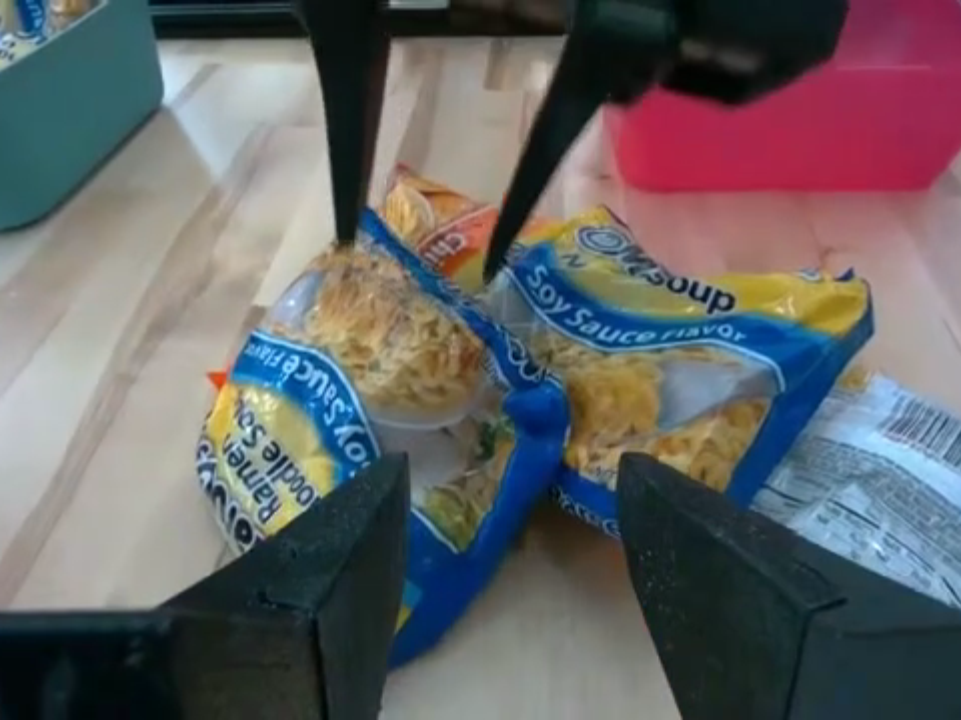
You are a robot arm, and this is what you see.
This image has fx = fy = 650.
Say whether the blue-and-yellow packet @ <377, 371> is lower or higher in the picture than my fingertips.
higher
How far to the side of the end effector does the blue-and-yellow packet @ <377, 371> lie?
34 mm to the left
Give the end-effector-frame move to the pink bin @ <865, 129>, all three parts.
188 mm to the right, then 57 mm up, then 237 mm forward
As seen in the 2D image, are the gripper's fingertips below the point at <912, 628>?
no
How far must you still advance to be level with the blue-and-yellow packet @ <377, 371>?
86 mm
